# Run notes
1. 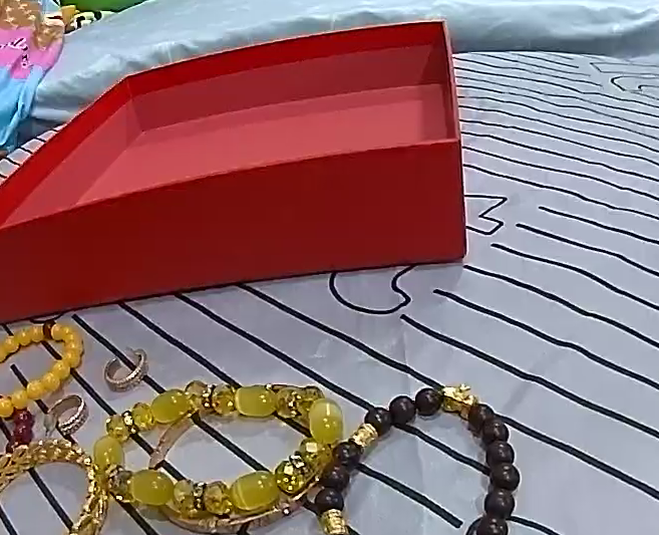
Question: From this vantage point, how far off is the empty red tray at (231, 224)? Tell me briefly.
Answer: About 24.1 centimeters from the camera.

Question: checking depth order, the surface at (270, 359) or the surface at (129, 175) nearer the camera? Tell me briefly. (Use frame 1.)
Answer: The surface at (270, 359) is nearer.

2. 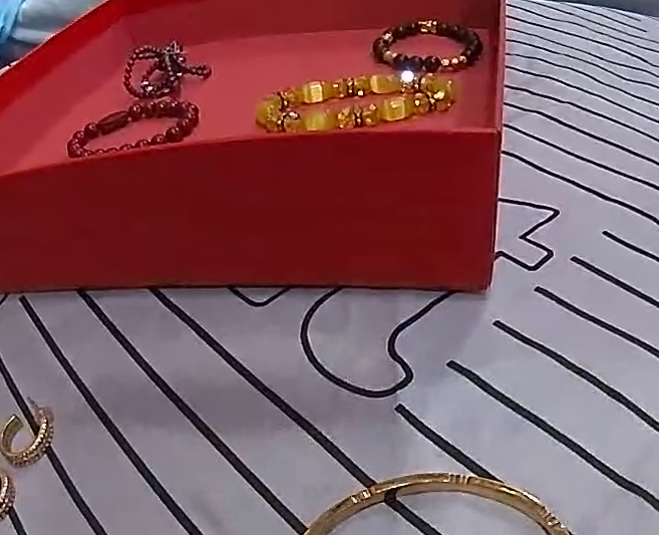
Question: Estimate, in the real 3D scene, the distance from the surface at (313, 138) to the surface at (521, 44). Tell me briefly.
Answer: Somewhere around 22.8 centimeters.

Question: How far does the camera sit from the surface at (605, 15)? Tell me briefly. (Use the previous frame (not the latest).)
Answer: Maybe 52.6 centimeters.

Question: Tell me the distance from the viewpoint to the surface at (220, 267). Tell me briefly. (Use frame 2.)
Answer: Around 18.4 centimeters.

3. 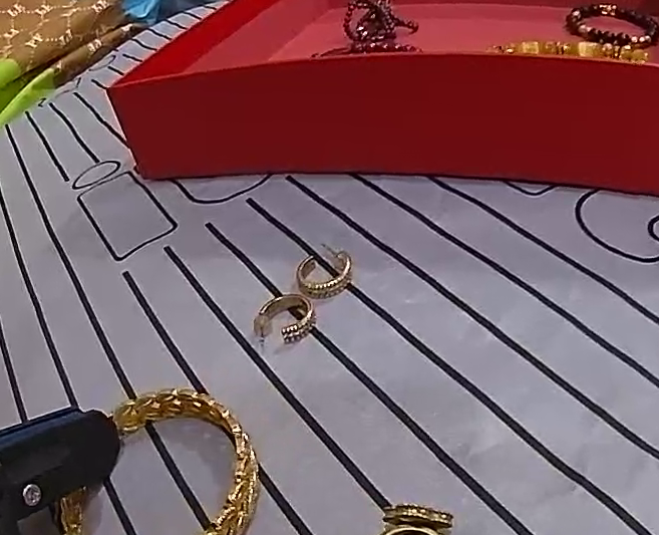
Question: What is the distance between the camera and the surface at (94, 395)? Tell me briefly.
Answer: The surface at (94, 395) sits about 18.4 centimeters away.

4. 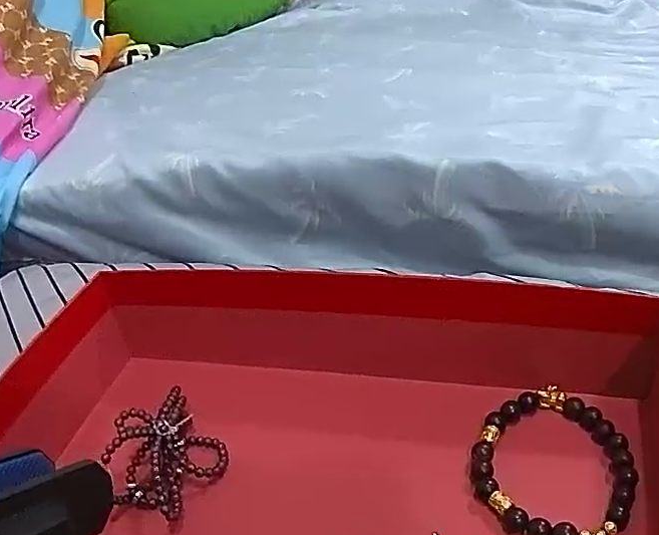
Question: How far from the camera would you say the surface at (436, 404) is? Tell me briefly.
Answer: I'd say 23.0 centimeters.

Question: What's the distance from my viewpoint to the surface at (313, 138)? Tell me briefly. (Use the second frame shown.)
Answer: It's about 14.7 centimeters away.

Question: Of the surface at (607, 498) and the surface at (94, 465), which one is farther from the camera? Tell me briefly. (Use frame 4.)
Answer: Probably the surface at (607, 498).

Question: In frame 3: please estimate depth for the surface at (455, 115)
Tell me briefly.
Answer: Roughly 20.7 centimeters from the viewpoint.

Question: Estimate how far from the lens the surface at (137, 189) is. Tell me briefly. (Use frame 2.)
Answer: 16.8 centimeters, roughly.

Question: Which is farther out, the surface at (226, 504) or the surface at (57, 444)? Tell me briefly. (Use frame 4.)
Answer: the surface at (57, 444)

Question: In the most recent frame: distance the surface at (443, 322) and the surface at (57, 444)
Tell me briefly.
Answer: Looks like 16.7 centimeters.

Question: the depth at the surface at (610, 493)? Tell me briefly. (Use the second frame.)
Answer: About 11.8 centimeters from the camera.

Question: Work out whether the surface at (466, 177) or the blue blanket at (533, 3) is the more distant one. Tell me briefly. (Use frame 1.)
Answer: The blue blanket at (533, 3) is the farther one.

